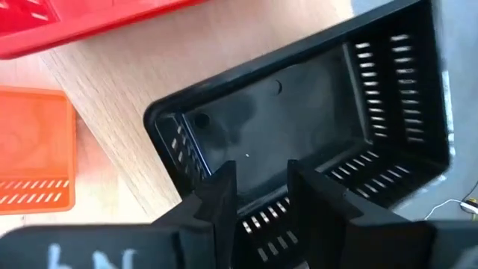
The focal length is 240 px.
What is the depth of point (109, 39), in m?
0.133
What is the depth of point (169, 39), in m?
0.142
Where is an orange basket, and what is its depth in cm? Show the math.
Location: (37, 110)
Opposite edges: (37, 89), (37, 212)
Size in pixels = 212 - 89 = 123 px
Physical size: about 12.1 cm
Distance from the camera = focal length * physical size / size in pixels = 240 * 12.1 / 123 = 23.6 cm
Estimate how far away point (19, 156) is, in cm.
24.9
